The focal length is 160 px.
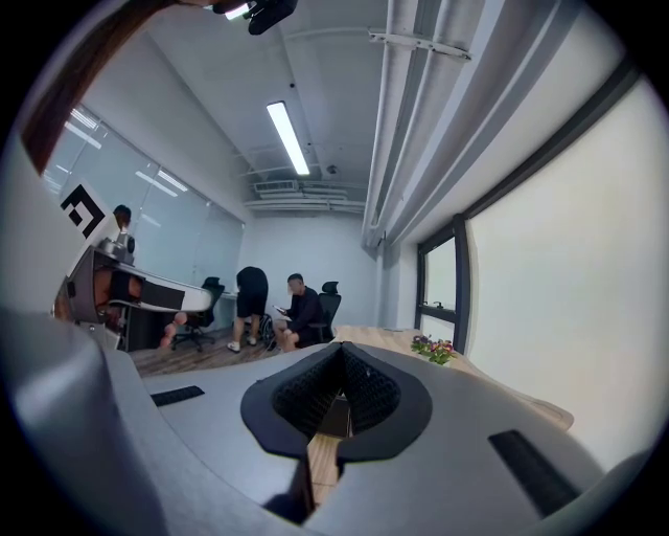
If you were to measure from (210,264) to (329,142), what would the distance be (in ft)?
9.672

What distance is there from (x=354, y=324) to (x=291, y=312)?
4.544 feet

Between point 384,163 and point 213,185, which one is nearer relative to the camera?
point 384,163

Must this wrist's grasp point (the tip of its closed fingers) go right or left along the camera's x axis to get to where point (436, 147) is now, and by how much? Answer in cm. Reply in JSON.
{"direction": "right", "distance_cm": 63.5}

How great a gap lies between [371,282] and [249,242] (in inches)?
112.47

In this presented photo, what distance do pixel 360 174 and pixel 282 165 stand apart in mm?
1524

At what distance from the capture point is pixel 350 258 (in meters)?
3.124

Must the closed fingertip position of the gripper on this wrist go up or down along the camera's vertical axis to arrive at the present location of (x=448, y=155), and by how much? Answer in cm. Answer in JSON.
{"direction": "up", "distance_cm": 82.9}

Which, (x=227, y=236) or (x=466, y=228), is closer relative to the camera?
(x=466, y=228)

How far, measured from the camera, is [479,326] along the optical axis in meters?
0.922

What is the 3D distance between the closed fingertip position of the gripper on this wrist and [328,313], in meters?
1.985

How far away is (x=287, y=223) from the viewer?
3335mm

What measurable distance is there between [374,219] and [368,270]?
0.999m

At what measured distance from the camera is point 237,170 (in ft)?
8.677

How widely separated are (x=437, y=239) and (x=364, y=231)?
1.101m

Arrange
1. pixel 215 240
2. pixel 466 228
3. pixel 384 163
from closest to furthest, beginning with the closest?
pixel 384 163 < pixel 466 228 < pixel 215 240

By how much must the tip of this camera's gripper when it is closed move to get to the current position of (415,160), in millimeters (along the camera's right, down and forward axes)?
(514, -796, 814)

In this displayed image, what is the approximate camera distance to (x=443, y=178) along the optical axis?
38.75 inches

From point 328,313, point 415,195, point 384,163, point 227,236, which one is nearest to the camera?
point 384,163

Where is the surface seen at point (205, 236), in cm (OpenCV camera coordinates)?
(-242.3, -55.6, 225.4)

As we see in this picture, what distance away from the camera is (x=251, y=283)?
6.791ft

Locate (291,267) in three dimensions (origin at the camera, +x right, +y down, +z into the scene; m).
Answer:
(-1.055, 0.000, 3.156)

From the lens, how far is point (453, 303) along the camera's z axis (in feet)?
4.240

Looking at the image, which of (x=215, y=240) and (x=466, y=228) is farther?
(x=215, y=240)

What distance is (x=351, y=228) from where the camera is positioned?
3.219m

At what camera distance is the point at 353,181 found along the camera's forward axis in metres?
2.916

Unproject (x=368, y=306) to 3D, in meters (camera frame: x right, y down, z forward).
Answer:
(0.496, 0.738, 2.945)
